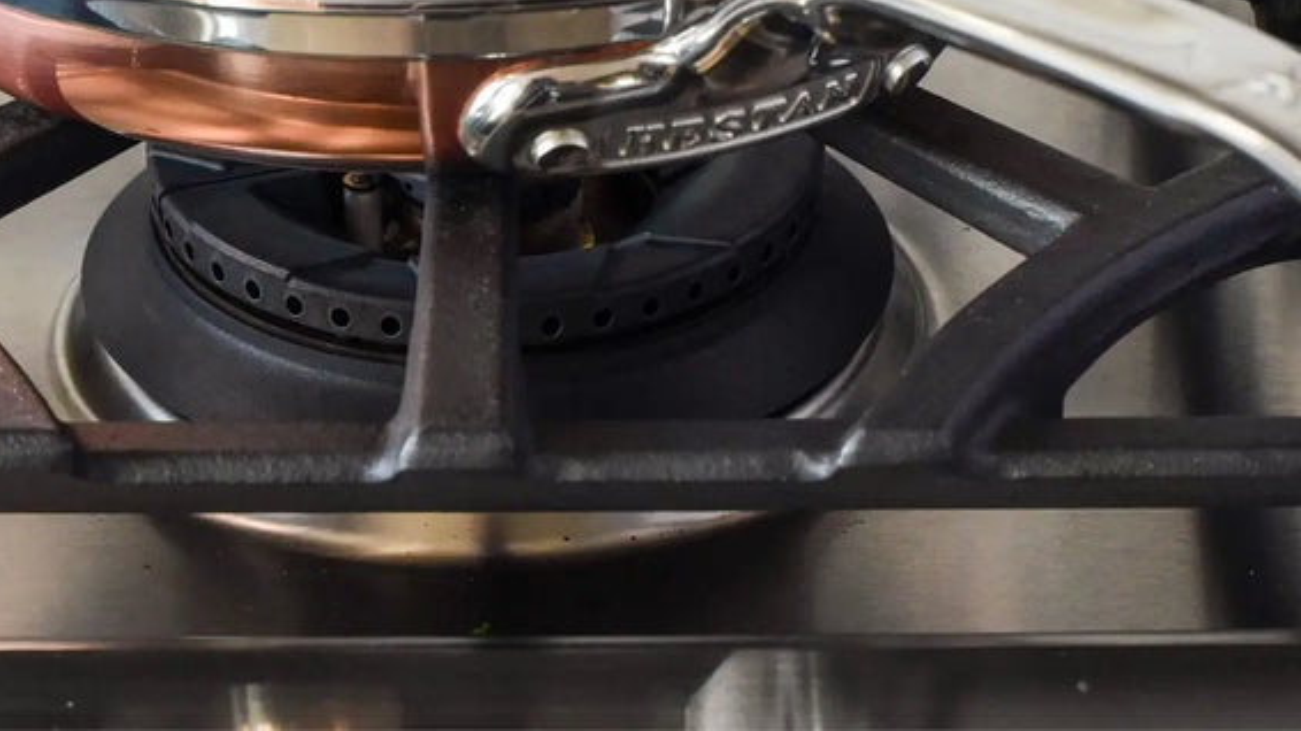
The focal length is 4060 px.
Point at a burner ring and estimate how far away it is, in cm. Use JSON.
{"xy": [552, 288], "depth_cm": 61.6}
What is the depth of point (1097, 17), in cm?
52.0
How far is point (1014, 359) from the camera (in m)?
0.573
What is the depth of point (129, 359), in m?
0.631
